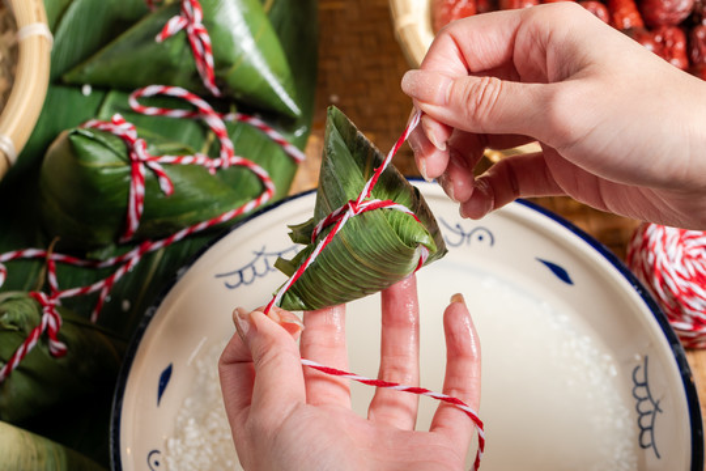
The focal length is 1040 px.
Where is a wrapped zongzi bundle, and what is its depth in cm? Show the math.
Location: (107, 191)
Edges: (39, 189), (256, 194)
Size in the image = √((256 - 39)² + (194 - 189)²) = 217 px
Physical size ≈ 9.8 cm
Depth = focal length · physical size / size in the image = 1040 · 9.8 / 217 = 47.0 cm
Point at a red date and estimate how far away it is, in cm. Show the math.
Location: (672, 45)
Edges: (663, 26), (684, 69)
Size in the image = √((684 - 663)² + (69 - 26)²) = 48 px
Physical size ≈ 2.3 cm
Depth = focal length · physical size / size in the image = 1040 · 2.3 / 48 = 49.8 cm
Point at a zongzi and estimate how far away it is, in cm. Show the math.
Location: (365, 233)
Edges: (344, 301), (373, 147)
Size in the image = √((373 - 344)² + (301 - 147)²) = 157 px
Physical size ≈ 5.6 cm
Depth = focal length · physical size / size in the image = 1040 · 5.6 / 157 = 37.1 cm
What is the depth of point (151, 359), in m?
0.439
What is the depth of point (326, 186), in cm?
38.1
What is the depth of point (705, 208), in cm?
36.7
